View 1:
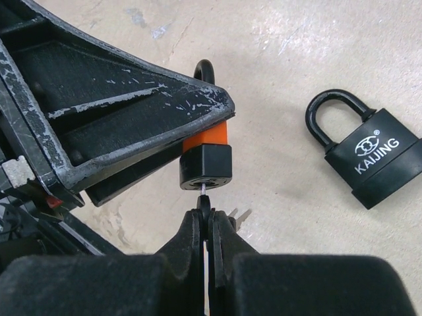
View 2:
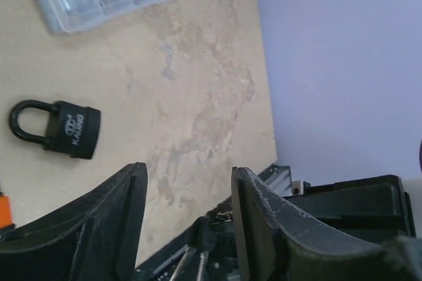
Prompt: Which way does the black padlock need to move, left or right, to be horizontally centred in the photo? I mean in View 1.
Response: left

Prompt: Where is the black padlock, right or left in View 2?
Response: left

